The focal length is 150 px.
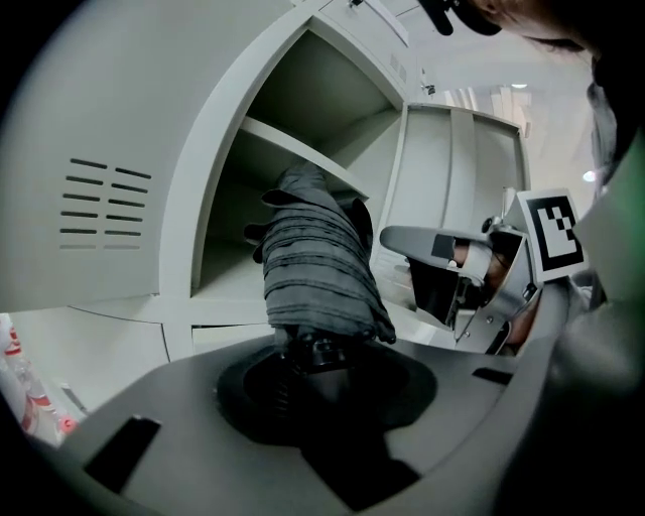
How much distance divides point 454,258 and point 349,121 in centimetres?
47.1

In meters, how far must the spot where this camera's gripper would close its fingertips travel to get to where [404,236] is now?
0.103

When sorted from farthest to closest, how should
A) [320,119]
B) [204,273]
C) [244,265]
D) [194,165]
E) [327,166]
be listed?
[320,119]
[244,265]
[327,166]
[204,273]
[194,165]

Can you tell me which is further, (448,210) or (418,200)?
(418,200)

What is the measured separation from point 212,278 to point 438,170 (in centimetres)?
39.1

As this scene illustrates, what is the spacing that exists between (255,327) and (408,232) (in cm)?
19.1

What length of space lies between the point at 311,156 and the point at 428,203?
0.205 metres

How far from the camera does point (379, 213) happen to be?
0.270m

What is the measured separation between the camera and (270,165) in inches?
10.28

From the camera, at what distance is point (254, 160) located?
246mm

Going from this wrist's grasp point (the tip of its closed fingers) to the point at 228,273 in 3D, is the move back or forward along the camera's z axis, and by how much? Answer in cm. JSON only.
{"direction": "forward", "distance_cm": 9.7}

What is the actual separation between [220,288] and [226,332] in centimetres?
5.1

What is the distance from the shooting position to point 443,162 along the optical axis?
19.9 cm

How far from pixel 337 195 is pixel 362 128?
0.203 m

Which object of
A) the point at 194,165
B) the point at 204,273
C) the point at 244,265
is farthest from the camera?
the point at 244,265

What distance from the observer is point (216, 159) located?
10.2 cm

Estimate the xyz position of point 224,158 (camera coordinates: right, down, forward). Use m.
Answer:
(-0.096, -0.096, 0.118)

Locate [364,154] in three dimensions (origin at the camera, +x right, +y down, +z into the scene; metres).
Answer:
(0.099, -0.245, 0.317)

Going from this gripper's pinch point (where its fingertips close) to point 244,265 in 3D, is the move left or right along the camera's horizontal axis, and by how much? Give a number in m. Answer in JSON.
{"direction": "left", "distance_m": 0.156}

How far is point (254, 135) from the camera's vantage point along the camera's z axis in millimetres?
153

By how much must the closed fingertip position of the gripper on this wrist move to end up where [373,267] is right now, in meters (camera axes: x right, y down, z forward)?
(0.084, -0.034, 0.160)

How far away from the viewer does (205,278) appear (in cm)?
16.3

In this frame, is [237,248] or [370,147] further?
[237,248]

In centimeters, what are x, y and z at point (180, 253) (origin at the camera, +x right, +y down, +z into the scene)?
(-12.2, -0.3, 10.3)

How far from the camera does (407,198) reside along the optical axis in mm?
240

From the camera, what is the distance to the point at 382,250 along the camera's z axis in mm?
262

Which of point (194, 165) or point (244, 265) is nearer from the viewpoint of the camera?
point (194, 165)
